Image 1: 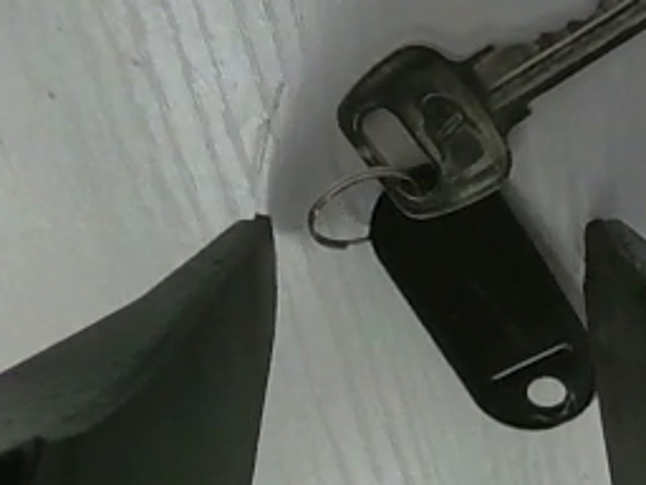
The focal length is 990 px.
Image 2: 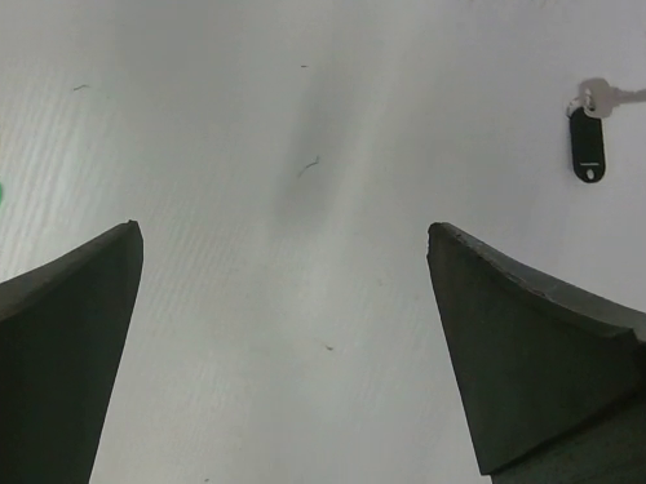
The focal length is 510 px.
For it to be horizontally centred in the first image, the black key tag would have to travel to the left.
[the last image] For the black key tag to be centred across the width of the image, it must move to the left.
